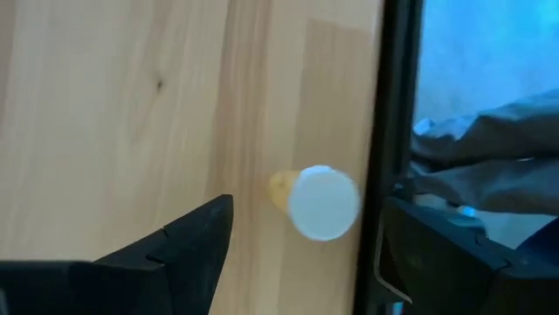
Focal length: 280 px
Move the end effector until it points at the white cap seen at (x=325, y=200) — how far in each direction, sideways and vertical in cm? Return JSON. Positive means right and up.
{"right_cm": 0.7, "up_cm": 0.4}
